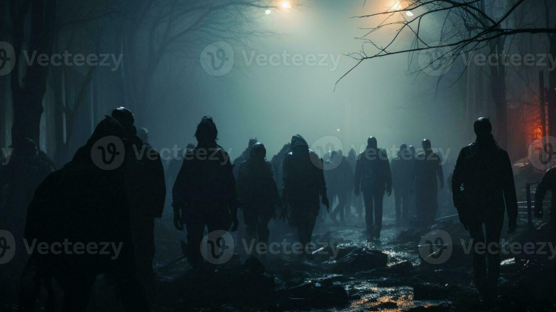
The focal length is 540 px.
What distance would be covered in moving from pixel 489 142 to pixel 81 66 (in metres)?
20.4

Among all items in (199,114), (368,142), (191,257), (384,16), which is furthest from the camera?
(199,114)

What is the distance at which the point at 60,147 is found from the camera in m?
17.9

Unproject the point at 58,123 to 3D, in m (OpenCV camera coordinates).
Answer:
(-6.90, -1.01, 17.33)

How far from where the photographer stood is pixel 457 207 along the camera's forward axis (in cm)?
685

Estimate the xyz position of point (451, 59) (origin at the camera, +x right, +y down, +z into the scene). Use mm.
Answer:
(1757, -972, 5409)

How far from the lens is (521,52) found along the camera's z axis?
19.9 m

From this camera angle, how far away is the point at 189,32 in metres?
24.8

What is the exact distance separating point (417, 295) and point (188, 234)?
3.20 m

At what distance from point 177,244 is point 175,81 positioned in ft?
97.4

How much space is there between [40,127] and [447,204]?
1479 centimetres

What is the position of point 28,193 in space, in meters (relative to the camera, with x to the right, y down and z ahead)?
(-4.13, 0.63, 9.16)

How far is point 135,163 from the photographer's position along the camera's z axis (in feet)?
21.2

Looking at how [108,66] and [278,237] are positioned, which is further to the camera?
[108,66]

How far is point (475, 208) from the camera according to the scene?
6679 mm

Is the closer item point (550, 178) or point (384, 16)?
point (384, 16)

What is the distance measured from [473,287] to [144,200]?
4.49 meters

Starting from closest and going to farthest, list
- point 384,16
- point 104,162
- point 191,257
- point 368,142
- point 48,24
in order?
1. point 104,162
2. point 384,16
3. point 191,257
4. point 48,24
5. point 368,142

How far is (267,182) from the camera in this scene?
1025cm

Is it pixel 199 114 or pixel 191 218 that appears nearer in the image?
pixel 191 218

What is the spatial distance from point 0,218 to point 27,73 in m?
3.24

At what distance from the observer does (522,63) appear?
1944cm

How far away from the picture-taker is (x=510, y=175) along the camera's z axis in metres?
6.61
